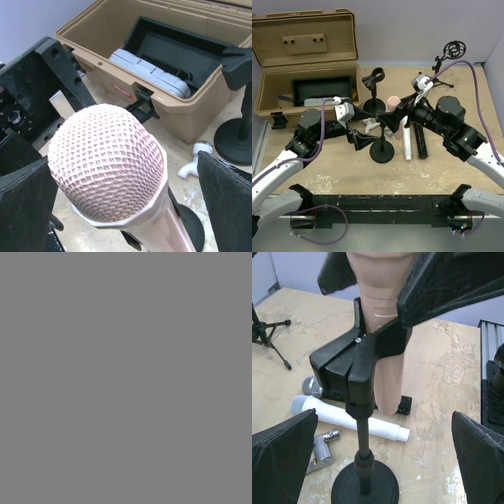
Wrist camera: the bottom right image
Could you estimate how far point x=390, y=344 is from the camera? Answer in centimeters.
Maybe 15.1 cm.

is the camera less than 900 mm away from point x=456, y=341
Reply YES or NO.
YES

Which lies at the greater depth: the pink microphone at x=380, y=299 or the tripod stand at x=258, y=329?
The tripod stand is the farther one.

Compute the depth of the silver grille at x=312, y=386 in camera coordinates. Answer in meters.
The depth is 0.469 m.

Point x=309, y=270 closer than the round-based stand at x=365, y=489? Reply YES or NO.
NO

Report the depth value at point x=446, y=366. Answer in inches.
Close to 22.8 in.

